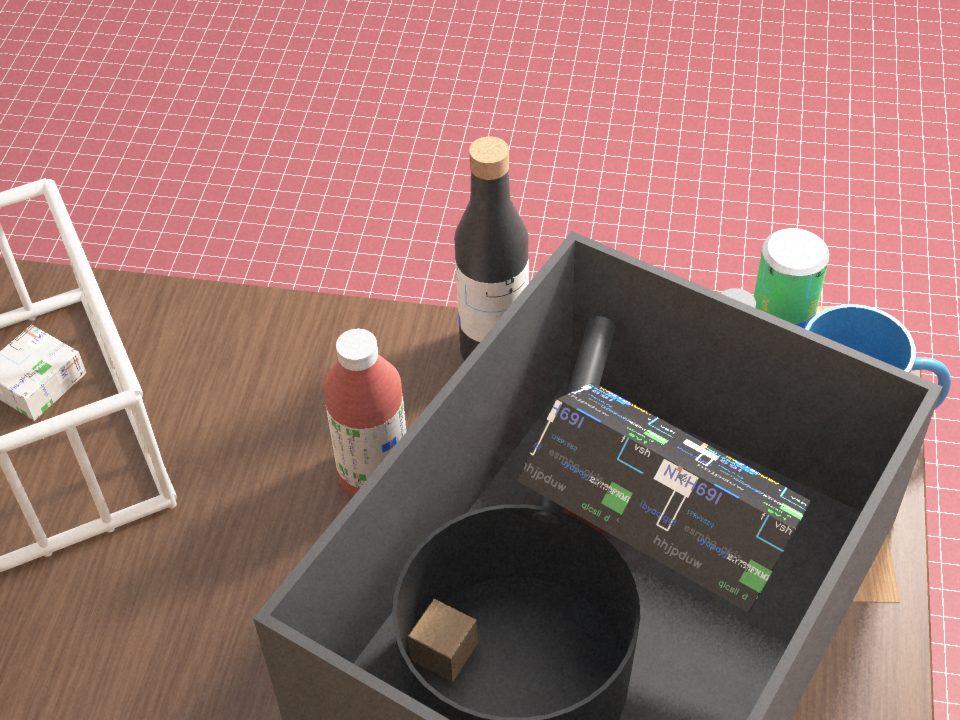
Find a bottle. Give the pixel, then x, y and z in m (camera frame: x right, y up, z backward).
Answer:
[362,408], at (-0.088, -0.036, -1.074)

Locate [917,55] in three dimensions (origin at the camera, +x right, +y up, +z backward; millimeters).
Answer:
(763, 531, -2496)

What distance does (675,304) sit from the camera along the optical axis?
1.092 m

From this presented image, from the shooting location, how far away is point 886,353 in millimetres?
1159

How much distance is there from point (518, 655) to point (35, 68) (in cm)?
183.6

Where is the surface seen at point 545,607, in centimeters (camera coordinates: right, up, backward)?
(5.0, -18.7, -108.5)

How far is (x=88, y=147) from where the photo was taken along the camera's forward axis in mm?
2393

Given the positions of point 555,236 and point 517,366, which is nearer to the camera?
point 517,366

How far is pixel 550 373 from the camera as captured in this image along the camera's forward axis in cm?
118.5

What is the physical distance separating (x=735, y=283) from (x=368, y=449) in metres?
1.167

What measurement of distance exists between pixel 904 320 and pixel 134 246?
3.867ft

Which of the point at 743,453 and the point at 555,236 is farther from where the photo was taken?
the point at 555,236

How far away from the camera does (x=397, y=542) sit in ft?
3.413

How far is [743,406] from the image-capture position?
1130mm

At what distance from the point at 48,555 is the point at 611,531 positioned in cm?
46.9

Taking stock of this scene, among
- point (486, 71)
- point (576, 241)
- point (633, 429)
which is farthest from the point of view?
point (486, 71)

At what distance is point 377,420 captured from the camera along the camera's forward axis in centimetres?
108.4

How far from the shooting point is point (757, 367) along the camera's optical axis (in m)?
1.089
